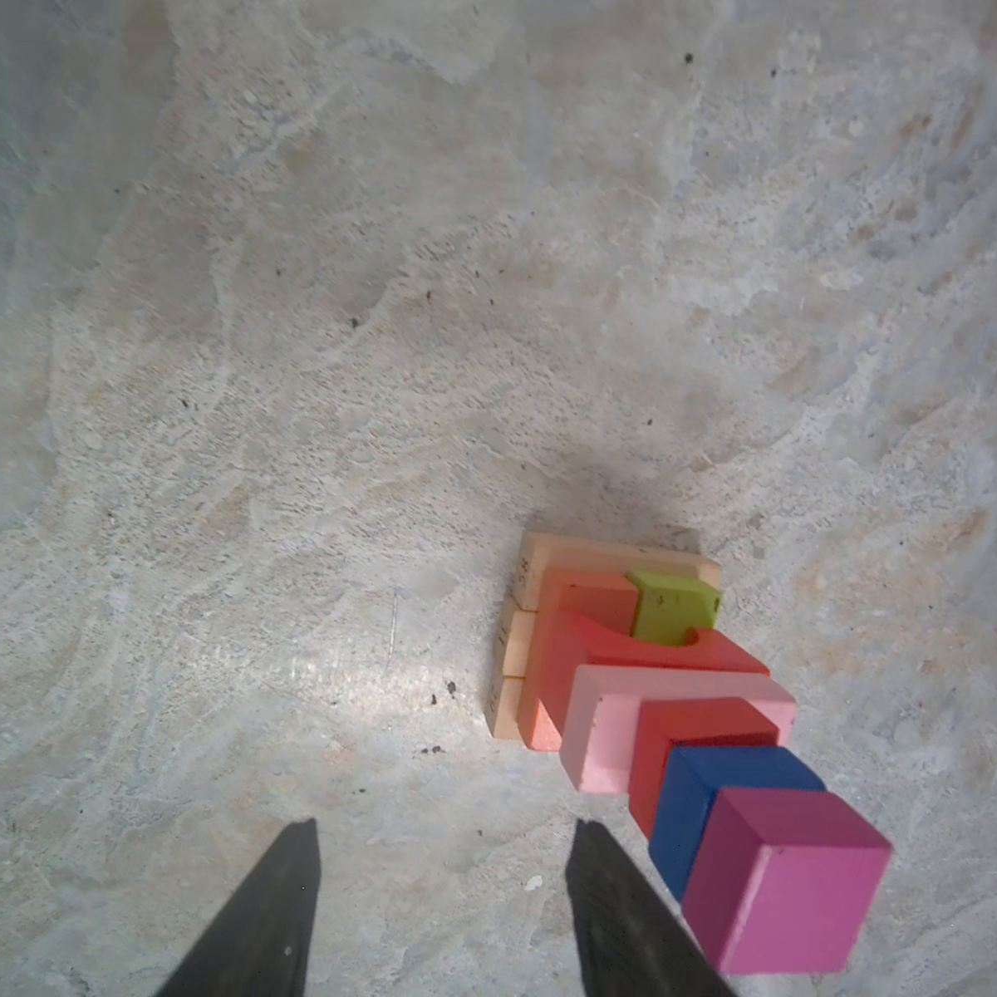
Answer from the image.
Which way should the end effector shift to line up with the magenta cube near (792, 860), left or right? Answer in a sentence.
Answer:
The magenta cube near (792, 860) lies to the gripper's right.
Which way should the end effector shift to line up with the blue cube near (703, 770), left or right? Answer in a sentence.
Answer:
The blue cube near (703, 770) lies to the gripper's right.
